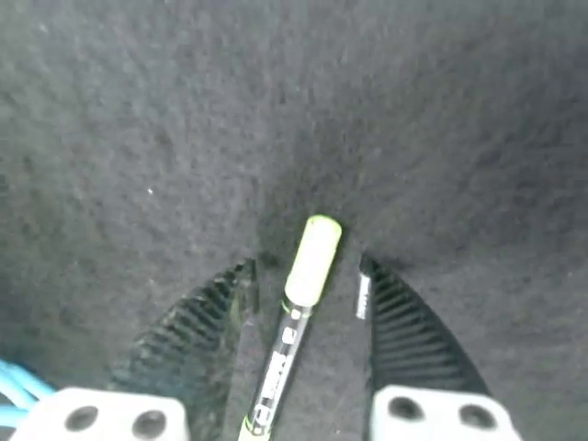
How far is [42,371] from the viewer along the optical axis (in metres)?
0.165

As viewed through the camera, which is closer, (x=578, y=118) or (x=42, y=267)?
(x=578, y=118)

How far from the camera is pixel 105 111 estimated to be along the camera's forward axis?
10.2cm

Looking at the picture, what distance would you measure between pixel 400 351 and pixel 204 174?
65 mm

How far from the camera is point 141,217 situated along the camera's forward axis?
0.119 m

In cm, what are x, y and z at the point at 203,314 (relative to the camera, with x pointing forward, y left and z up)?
(10.0, 2.1, -2.4)

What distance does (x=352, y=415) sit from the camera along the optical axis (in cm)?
16.9

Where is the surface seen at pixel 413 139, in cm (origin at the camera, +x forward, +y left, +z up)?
(10.1, -3.0, 1.9)

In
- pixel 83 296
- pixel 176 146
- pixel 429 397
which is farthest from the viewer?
pixel 83 296

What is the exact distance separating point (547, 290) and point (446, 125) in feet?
0.215

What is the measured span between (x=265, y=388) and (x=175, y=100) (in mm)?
98

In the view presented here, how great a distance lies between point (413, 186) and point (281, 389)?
0.083m

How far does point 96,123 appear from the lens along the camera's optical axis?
10.4 centimetres

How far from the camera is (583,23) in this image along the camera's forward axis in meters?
0.084

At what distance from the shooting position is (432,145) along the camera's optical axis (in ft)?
0.333

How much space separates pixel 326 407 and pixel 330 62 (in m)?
0.134

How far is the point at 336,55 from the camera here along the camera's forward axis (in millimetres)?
91

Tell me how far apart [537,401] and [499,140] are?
0.114m

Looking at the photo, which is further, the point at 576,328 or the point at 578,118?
the point at 576,328

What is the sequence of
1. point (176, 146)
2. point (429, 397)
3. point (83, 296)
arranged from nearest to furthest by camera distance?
point (429, 397) < point (176, 146) < point (83, 296)

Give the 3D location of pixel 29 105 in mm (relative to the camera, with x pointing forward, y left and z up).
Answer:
(102, 64, 27)

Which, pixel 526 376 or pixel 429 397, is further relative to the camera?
pixel 526 376

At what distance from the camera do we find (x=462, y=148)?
10.1 cm
